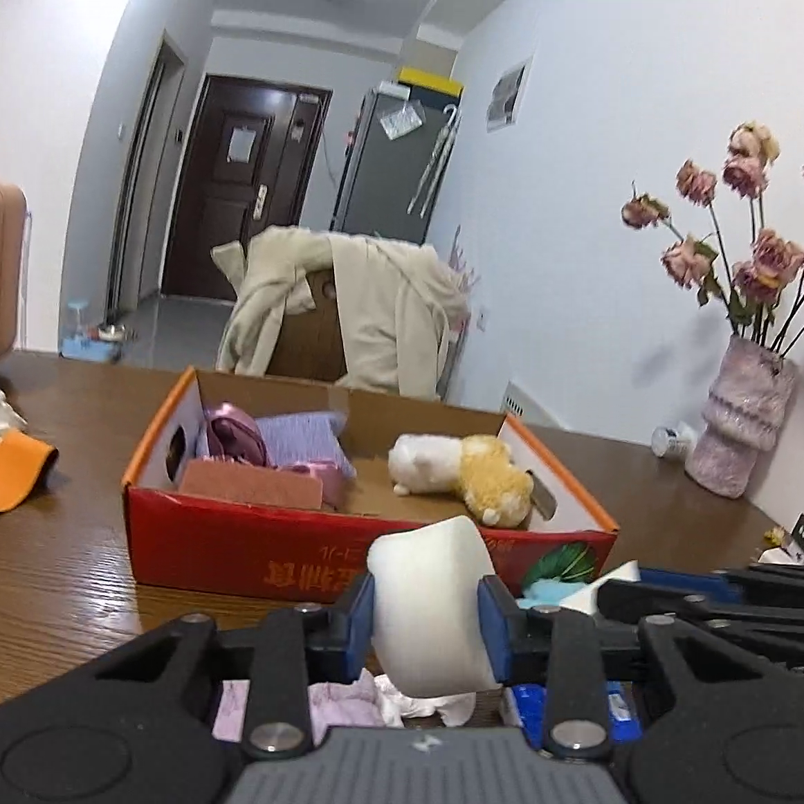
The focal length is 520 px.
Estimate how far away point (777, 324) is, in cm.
66.0
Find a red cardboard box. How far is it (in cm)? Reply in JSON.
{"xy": [183, 542], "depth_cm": 26.6}
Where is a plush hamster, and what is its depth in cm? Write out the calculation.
Location: (475, 470)
Edges: (394, 447), (531, 495)
Span in the image = √((531 - 394)² + (495 - 447)²) = 145 px
Real span ≈ 12.6 cm
Depth = focal length × real span / span in the image = 520 × 12.6 / 145 = 45.2 cm
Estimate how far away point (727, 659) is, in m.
0.08
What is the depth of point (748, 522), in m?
0.64
